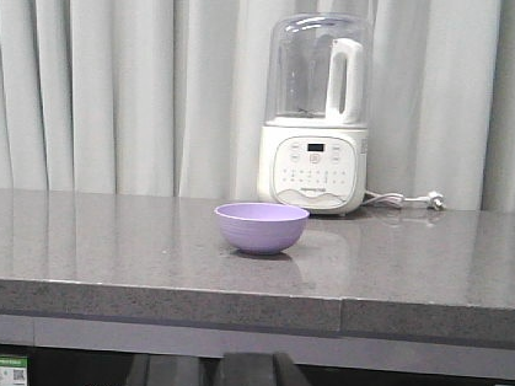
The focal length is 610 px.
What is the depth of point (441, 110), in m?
1.248
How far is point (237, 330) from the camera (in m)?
0.712
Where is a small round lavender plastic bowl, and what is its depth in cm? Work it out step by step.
Pixel: (261, 228)
Edges: (220, 228), (302, 228)
Size in pixels = 302 − 220 = 82 px
True size ≈ 11.3 cm
Depth = focal length × true size ÷ size in pixels = 610 × 11.3 ÷ 82 = 84.1 cm
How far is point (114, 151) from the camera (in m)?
1.352
